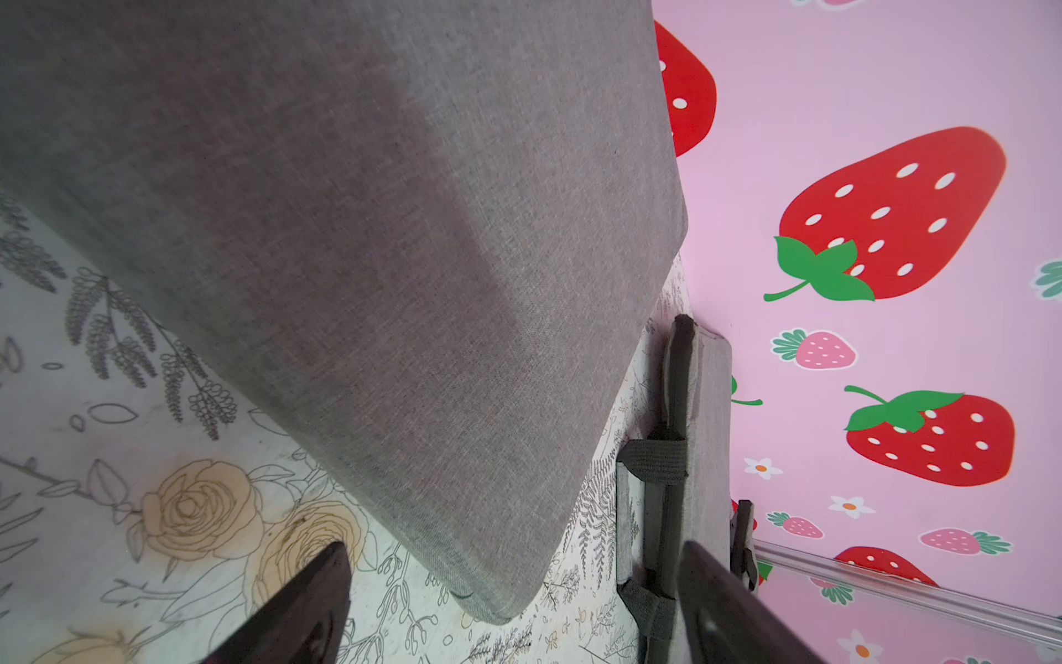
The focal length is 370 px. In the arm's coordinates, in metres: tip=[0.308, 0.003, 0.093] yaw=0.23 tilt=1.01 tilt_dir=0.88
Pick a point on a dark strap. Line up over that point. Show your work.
Dark strap: at (654, 460)
Where the gripper would land: (401, 508)
Gap right in the image ≈ 0.270 m
Gap up in the image ≈ -0.033 m, after correcting for the viewing angle (in raw pixels, the point is above the landing spot)
Image right, in the arm's axes = (cos(yaw), sin(yaw)) = (cos(0.23), sin(0.23)) = (0.974, 0.228)
Image up, in the arm's axes = (-sin(yaw), cos(yaw)) = (-0.228, 0.974)
Move = gap right × image right + gap up × image up = 0.270 × (0.974, 0.228) + (-0.033) × (-0.228, 0.974) = (0.271, 0.029) m
Goal = tip + move = (0.308, 0.003) + (0.271, 0.029) = (0.579, 0.032) m
Distance to move = √(0.271² + 0.029²) = 0.273 m
Lined up to begin with (within 0.02 m)? 0.273 ≥ 0.02, so no
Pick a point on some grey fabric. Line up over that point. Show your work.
Grey fabric: at (378, 190)
Where the gripper would land: (401, 508)
Gap right in the image ≈ -0.018 m
Gap up in the image ≈ 0.096 m
Image right, in the arm's axes = (cos(yaw), sin(yaw)) = (cos(0.23), sin(0.23)) = (0.974, 0.228)
Image up, in the arm's axes = (-sin(yaw), cos(yaw)) = (-0.228, 0.974)
Move = gap right × image right + gap up × image up = -0.018 × (0.974, 0.228) + 0.096 × (-0.228, 0.974) = (-0.039, 0.089) m
Goal = tip + move = (0.308, 0.003) + (-0.039, 0.089) = (0.269, 0.092) m
Distance to move = √((-0.039)² + 0.089²) = 0.097 m
Lined up to begin with (within 0.02 m)? 0.097 ≥ 0.02, so no
